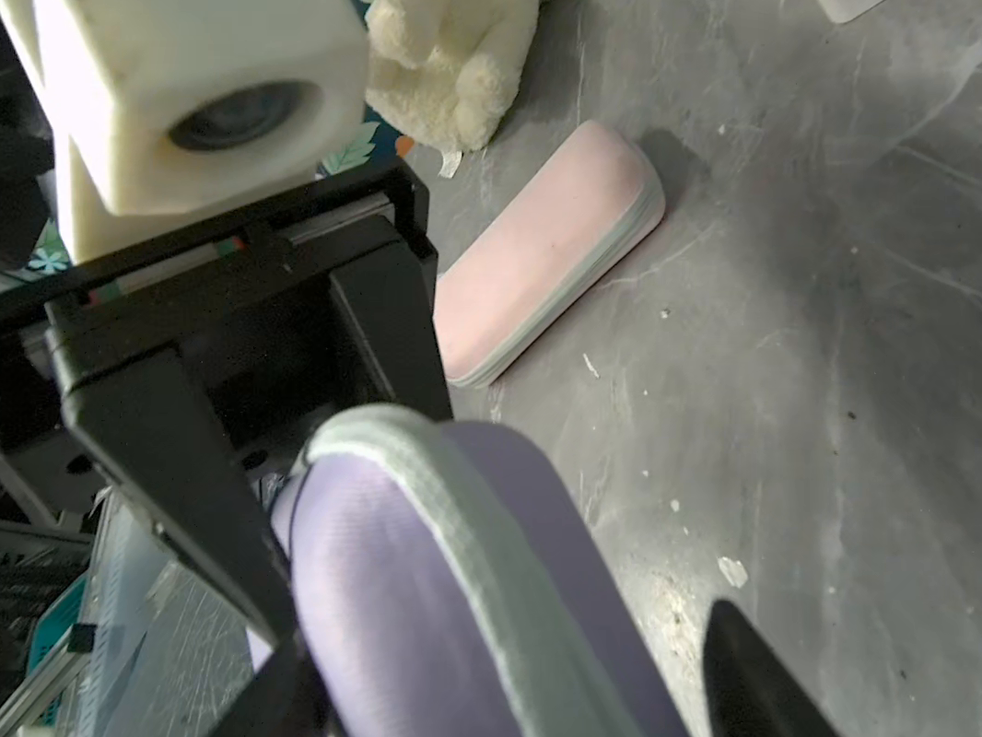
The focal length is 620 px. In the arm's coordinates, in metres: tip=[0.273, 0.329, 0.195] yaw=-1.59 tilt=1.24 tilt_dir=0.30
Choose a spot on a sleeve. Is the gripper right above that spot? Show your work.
Sleeve: at (450, 606)
Going straight down, the gripper lands at: (884, 721)
Error right in the image ~ 0.016 m (as if seen from straight overhead; perspective puts the point's pixel left of the landing spot)
Error up in the image ~ -0.003 m
Image right, in the arm's axes = (cos(yaw), sin(yaw)) = (cos(-1.59), sin(-1.59)) = (-0.019, -1.000)
Image up, in the arm's axes = (-sin(yaw), cos(yaw)) = (1.000, -0.019)
Move = error right * image right + error up * image up = 0.016 * (-0.019, -1.000) + (-0.003) * (1.000, -0.019) = (-0.003, -0.016) m
Goal = tip + move = (0.273, 0.329) + (-0.003, -0.016) = (0.270, 0.313) m
Length of the move = sqrt((-0.003)**2 + (-0.016)**2) = 0.016 m
Lined up (within 0.02 m)? 0.016 < 0.02, so yes
